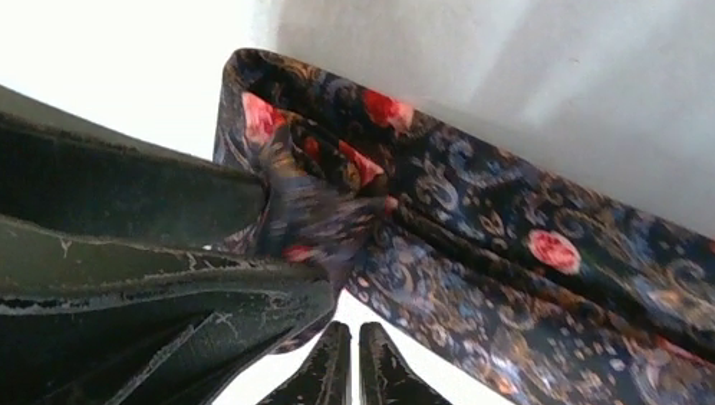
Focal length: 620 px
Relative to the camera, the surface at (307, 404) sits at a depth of 0.092 m.
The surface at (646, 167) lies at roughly 0.123 m from the camera.
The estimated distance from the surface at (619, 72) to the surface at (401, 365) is 0.070 m.
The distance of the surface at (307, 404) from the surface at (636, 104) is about 0.084 m.
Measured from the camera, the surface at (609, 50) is 0.122 m away.
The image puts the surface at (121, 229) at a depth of 0.142 m.
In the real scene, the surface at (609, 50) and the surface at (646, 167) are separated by 0.024 m, point to point.
